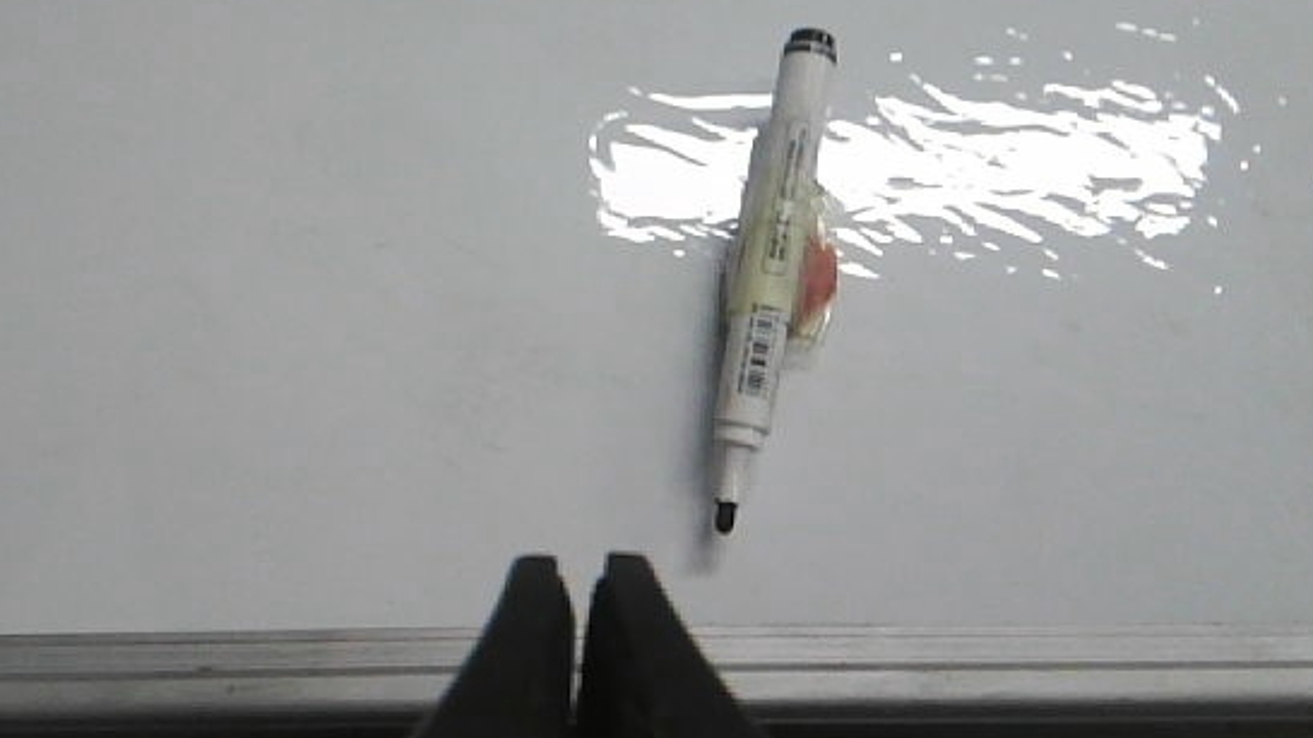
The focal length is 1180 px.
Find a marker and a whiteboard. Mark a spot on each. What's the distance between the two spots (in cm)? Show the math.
Marker: at (782, 169), depth ≈ 31.4 cm
Whiteboard: at (280, 128), depth ≈ 34.0 cm
Offset across the image ≈ 14.0 cm
Depth offset = 34.0 - 31.4 = 2.6 cm
Distance = sqrt(offset across the image^2 + depth offset^2) = sqrt(14.0^2 + 2.6^2) = 14.2 cm
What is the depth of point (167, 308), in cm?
31.8
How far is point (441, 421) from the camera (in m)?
0.31
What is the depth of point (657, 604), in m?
0.10
